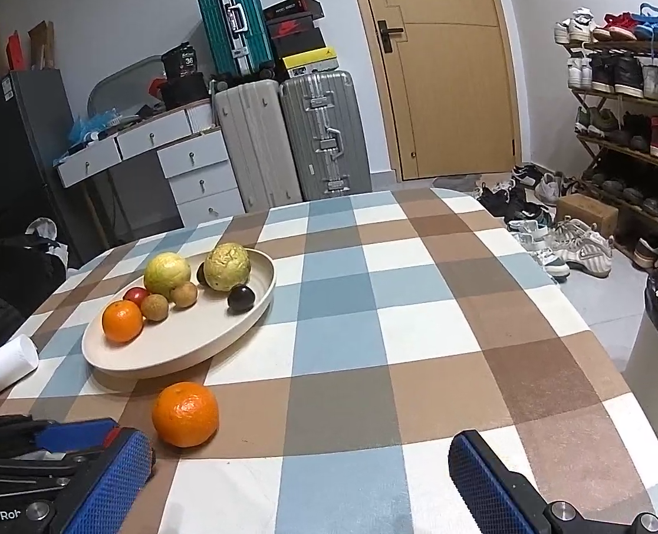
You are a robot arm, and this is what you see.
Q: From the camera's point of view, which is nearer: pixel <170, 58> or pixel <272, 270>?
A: pixel <272, 270>
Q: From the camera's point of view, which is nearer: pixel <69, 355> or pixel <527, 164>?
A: pixel <69, 355>
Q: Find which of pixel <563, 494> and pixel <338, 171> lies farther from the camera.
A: pixel <338, 171>
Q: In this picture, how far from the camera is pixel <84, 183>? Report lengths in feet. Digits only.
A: 5.9
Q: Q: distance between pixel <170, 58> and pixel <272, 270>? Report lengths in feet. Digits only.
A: 5.6
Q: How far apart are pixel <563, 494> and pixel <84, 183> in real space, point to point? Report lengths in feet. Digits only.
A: 7.9
